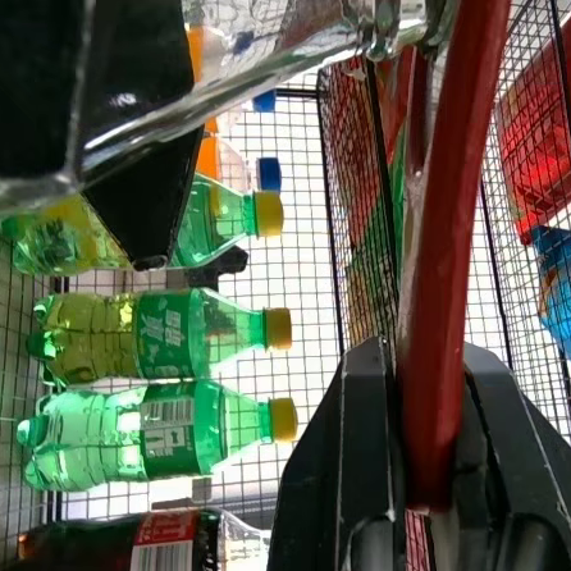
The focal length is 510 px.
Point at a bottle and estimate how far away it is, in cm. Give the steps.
Position in the image: (159, 333)
Edge pixels: (27, 341), (291, 328)
Size in pixels = sqrt((291 - 27)^2 + (341 - 328)^2) = 264 px
Physical size ≈ 16.3 cm
Depth = focal length * physical size / size in pixels = 510 * 16.3 / 264 = 31.5 cm
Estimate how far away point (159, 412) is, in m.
0.296
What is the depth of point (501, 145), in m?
0.417
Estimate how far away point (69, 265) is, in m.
0.292
